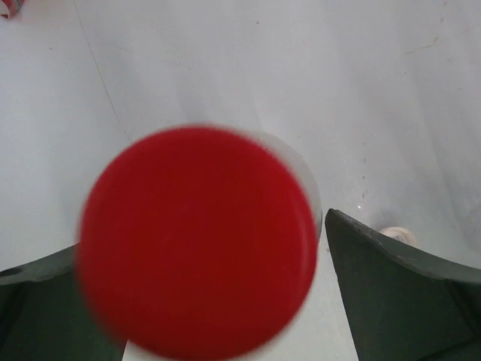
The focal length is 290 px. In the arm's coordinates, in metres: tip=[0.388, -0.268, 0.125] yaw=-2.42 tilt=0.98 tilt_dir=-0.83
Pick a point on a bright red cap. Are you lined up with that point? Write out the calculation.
Bright red cap: at (198, 248)
Going straight down, the gripper lands at: (239, 217)
Gap right in the image: about -0.005 m
Gap up in the image: about -0.006 m
Image right, in the arm's axes = (cos(yaw), sin(yaw)) = (cos(-2.42), sin(-2.42)) = (-0.751, -0.661)
Image up, in the arm's axes = (-sin(yaw), cos(yaw)) = (0.661, -0.751)
Move = gap right * image right + gap up * image up = -0.005 * (-0.751, -0.661) + (-0.006) * (0.661, -0.751) = (0.000, 0.008) m
Goal = tip + move = (0.388, -0.268) + (0.000, 0.008) = (0.388, -0.260) m
Distance to move = sqrt(0.000^2 + 0.008^2) = 0.008 m
Lined up (within 0.02 m)? 0.008 < 0.02, so yes
